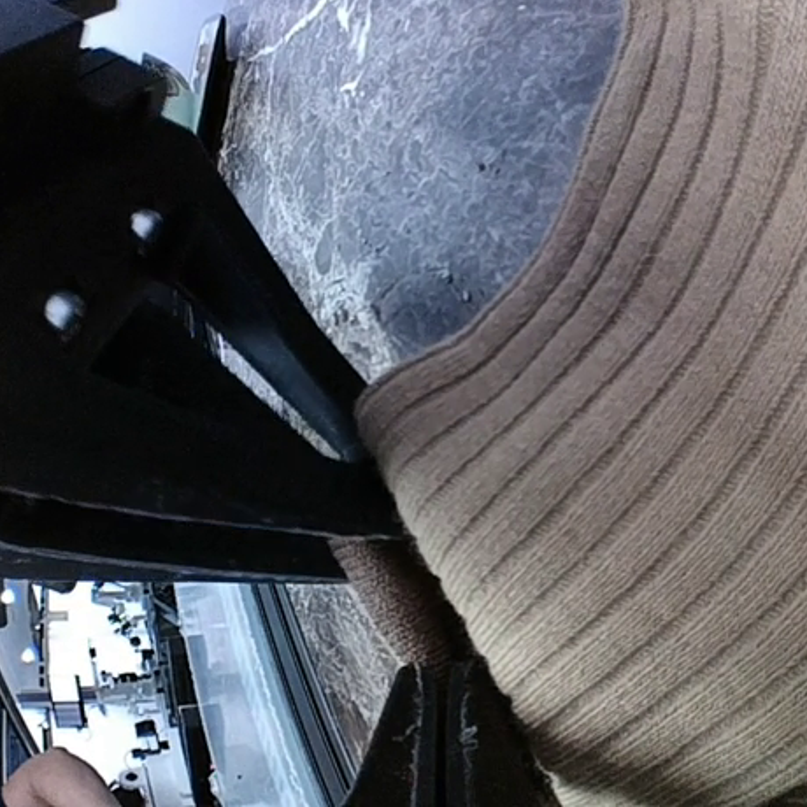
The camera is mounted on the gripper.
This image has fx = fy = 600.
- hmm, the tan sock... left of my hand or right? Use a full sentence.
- The tan sock is positioned to the gripper's right.
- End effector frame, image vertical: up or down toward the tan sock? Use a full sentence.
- As shown by the wrist cam, the gripper reaches the tan sock in aim by moving up.
